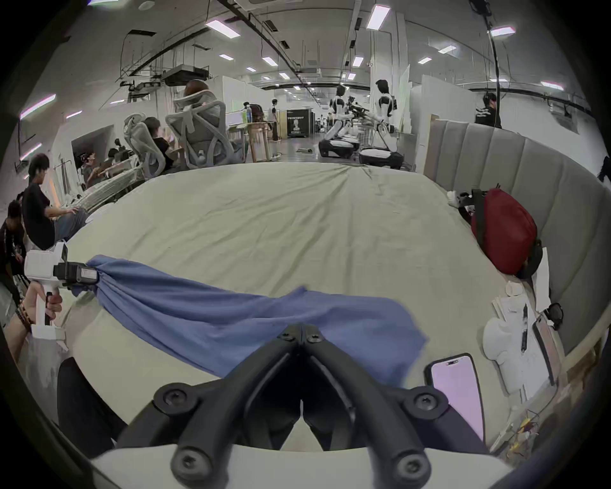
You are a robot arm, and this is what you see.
### Which sits in front relative to the camera, the spot at pixel column 204, row 239 or the spot at pixel column 167, row 169?
the spot at pixel column 204, row 239

### Looking at this photo, is the spot at pixel column 417, row 279 farther from the camera than the spot at pixel column 312, row 357?
yes

### Does the spot at pixel column 397, row 242 or the spot at pixel column 384, row 153 sit farther from the camera?
the spot at pixel column 384, row 153

### Find the distance between the spot at pixel column 363, row 252 and the camera.
341 millimeters

